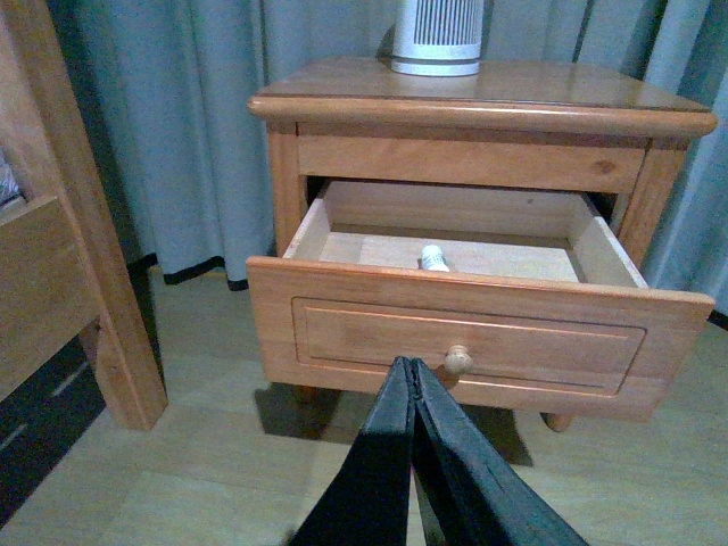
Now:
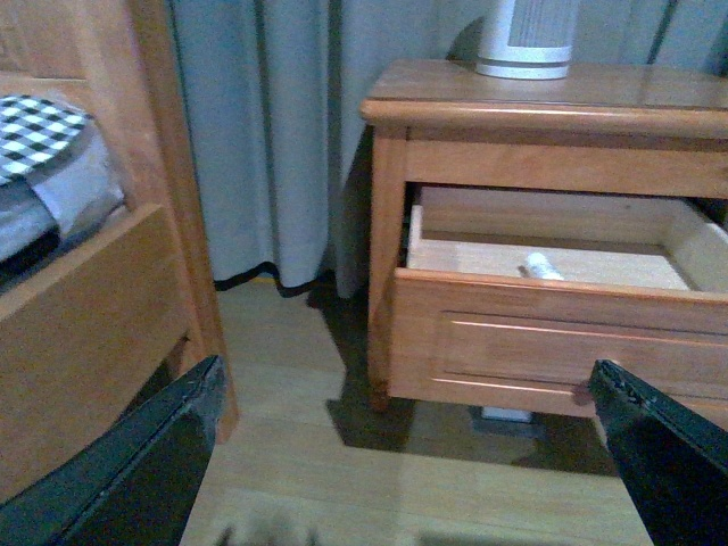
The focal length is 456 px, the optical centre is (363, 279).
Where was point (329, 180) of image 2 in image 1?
hidden
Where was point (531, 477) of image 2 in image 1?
hidden
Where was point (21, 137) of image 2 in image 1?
out of view
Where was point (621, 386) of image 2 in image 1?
on the gripper
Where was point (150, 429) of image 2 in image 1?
on the gripper
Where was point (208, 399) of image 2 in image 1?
on the gripper
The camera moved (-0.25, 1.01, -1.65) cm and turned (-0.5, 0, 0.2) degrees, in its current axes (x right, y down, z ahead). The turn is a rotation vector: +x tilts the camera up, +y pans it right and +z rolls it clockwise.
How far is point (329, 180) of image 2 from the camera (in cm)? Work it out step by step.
Match in image 1: hidden, so can't triangulate
Depth ≈ 90.6 cm
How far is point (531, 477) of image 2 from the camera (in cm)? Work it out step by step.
Match in image 1: hidden, so can't triangulate
Depth ≈ 64.0 cm
